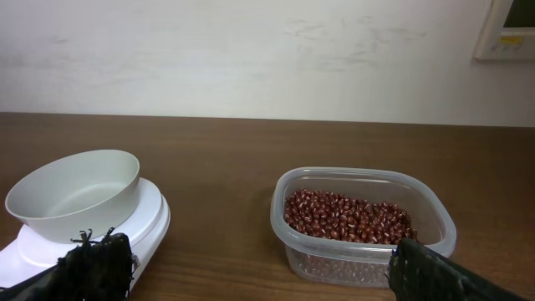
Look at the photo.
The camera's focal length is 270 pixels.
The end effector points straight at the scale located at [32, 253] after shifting 22.8 cm left and 13.0 cm down.
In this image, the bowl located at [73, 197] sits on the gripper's left.
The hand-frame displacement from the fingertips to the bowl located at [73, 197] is 23.3 cm left, 11.6 cm down and 19.8 cm forward.
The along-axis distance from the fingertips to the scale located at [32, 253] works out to 12.4 cm.
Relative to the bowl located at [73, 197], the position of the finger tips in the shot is lower.
